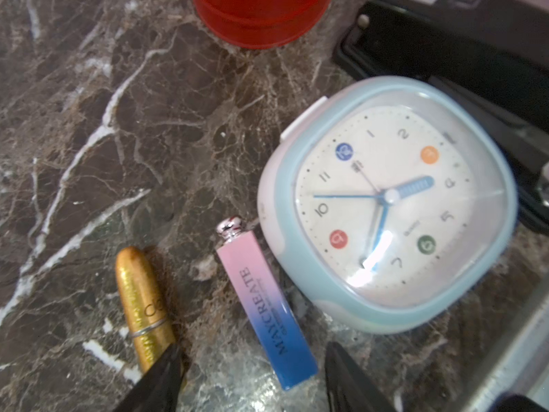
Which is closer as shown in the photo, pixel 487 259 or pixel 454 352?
pixel 487 259

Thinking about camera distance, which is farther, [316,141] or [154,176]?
[154,176]

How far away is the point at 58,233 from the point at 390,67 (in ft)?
0.694

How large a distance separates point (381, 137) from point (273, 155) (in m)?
0.049

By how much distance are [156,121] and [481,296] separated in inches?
8.08

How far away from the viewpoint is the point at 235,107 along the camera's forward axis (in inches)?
5.50

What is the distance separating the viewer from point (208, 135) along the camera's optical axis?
5.42 inches

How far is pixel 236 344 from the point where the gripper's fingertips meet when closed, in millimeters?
40

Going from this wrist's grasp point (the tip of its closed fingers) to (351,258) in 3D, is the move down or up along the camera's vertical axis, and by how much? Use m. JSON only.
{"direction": "up", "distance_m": 0.030}

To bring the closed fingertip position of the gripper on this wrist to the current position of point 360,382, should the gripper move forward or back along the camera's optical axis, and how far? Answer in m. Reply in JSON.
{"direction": "back", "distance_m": 0.024}

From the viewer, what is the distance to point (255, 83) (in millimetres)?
142

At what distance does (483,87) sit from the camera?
10.9 cm

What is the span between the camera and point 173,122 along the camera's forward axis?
0.452 feet

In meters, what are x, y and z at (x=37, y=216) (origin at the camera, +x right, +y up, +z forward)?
(-0.148, -0.006, 0.130)

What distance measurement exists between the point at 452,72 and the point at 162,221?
160mm

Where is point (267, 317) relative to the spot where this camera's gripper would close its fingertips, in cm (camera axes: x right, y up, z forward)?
(0.5, 0.2, 1.5)

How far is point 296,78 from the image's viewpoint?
14.3 cm

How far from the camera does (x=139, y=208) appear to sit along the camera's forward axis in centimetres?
13.2

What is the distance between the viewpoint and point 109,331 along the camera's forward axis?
0.410ft

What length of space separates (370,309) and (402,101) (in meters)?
0.082

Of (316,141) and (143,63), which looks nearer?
(316,141)

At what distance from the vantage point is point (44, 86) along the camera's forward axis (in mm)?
137

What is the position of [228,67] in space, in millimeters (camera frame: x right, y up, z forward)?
(-29, 81, 142)

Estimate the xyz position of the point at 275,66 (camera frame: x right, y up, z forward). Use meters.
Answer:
(0.000, 0.080, 0.143)

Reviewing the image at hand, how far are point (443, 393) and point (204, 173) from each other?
0.556ft
